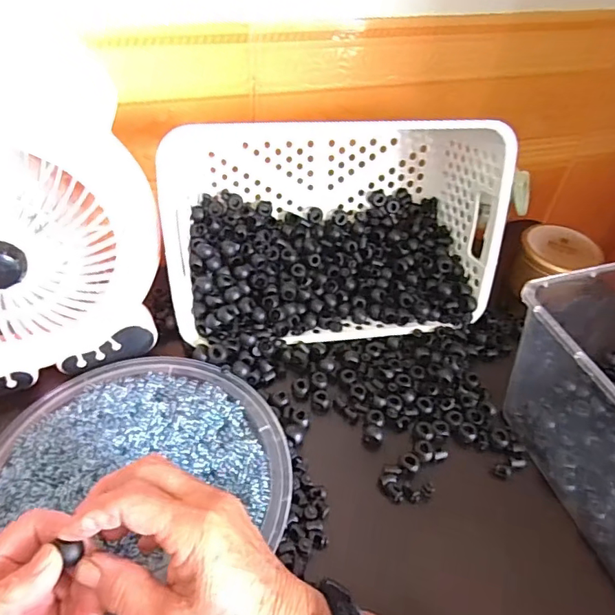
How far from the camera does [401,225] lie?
0.550 m

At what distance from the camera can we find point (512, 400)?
0.451 meters

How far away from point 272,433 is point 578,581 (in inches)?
10.08

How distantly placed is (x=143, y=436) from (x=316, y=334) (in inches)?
7.40

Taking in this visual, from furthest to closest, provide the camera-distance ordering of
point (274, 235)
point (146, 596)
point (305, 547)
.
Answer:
point (274, 235) → point (305, 547) → point (146, 596)

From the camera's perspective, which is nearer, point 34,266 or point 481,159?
point 34,266

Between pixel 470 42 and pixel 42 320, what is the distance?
0.505 metres

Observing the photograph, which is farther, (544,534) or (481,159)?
(481,159)

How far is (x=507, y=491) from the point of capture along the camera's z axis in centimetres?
41.6

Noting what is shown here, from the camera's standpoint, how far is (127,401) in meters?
0.428

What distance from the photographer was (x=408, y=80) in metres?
0.524

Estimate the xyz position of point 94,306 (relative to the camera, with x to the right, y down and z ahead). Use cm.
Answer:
(-19.2, -0.1, 44.4)

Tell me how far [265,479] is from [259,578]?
0.456 feet

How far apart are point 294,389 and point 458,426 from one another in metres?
0.151

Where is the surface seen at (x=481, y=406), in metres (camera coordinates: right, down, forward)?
(0.160, 0.091, 0.452)

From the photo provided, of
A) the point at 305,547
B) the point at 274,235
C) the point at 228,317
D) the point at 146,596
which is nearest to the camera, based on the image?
the point at 146,596

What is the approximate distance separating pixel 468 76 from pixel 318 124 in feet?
0.611

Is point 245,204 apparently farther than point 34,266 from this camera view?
Yes

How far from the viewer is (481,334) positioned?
1.669 feet

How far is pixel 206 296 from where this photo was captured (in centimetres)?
48.2

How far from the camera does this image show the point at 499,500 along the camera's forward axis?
41.5 centimetres

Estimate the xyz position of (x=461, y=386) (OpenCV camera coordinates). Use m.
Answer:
(0.146, 0.075, 0.465)

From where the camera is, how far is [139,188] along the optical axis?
0.410 meters
